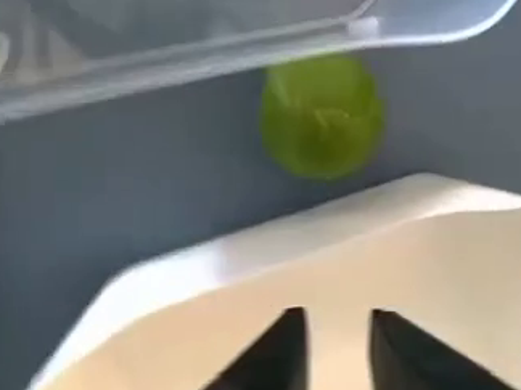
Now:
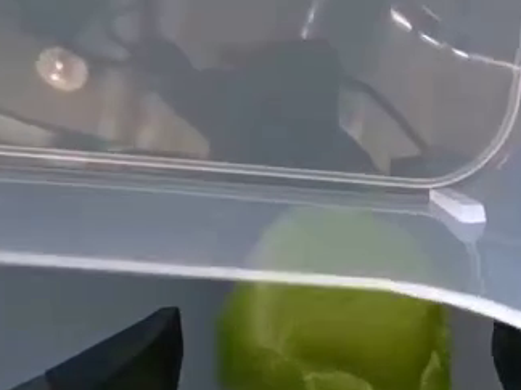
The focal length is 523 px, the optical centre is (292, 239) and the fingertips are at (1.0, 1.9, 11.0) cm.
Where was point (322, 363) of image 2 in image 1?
[321, 105]
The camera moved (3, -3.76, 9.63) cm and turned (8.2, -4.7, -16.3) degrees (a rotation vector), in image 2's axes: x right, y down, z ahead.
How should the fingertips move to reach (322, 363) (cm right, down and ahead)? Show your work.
Match in image 1: (321, 105)
Lens distortion: small
Without the rotation = (321, 105) rotated by (-8.2, 4.7, 16.3) degrees = (388, 200)
Parallax in y = 200 − 363 = -163 px
Pixels from centre = 200 − 239 = -39 px
Depth = (focal length × move down − pixels from centre × move ahead) / parallax = (523 × (-3.76) − (-39) × 9.63) / (-163) = (-1966.48 − (-375.57)) / (-163) = -1590.91 / (-163) = 9.8 cm
Right of the camera = (x − centre x) × depth / focal length = (322 − 292) × 9.8 / 523 = 0.6 cm
Down from the camera = (y − centre y) × depth / focal length = (363 − 239) × 9.8 / 523 = 2.3 cm
Offset = (right, down, depth) − fingertips = (0.6, 2.3, 9.8) − (1.0, 1.9, 11.0) = (-0.4, 0.4, -1.2) cm
Between the fingers? yes
